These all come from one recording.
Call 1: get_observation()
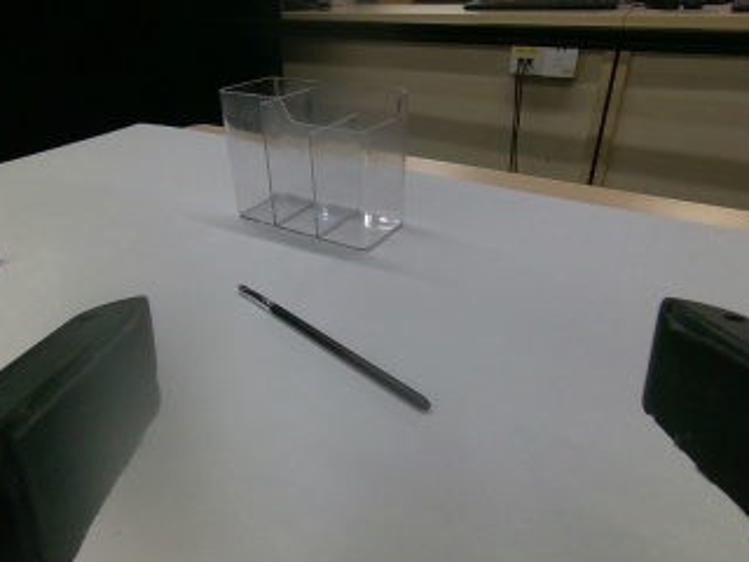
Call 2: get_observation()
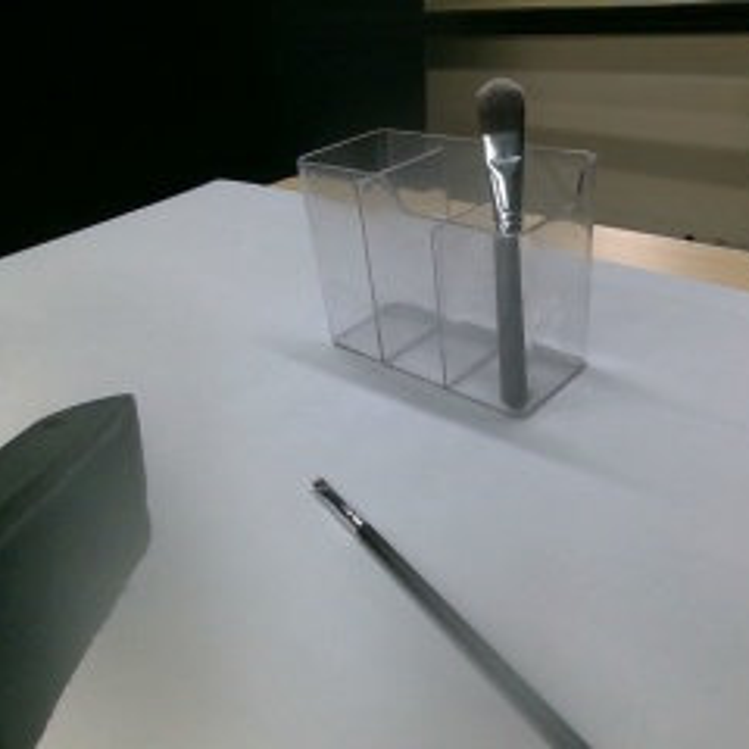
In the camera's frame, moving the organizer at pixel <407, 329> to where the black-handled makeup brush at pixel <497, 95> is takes 3.9 cm right, 9.9 cm up and 2.6 cm back.
